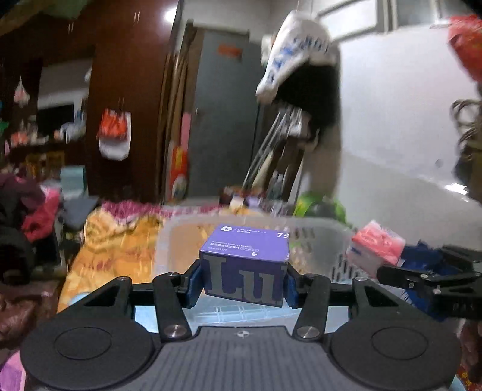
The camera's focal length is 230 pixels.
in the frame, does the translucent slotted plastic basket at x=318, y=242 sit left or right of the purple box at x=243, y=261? Right.
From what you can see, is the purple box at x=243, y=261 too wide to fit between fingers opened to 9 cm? No.
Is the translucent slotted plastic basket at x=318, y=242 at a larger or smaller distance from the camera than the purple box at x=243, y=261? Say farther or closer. Farther.
